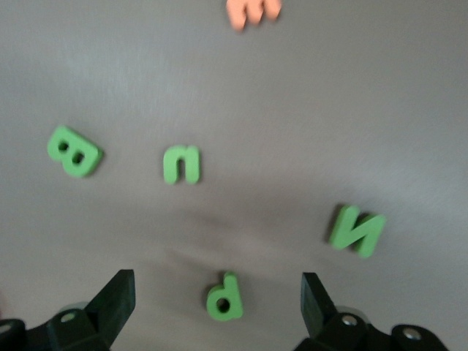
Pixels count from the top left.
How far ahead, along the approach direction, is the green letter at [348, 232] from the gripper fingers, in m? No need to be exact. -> around 0.04 metres
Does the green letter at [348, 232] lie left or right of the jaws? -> right
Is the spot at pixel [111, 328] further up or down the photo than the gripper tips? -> down
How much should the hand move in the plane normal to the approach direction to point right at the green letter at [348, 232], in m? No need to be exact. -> right 0.09 metres, up 0.02 metres
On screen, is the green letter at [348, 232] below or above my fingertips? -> above
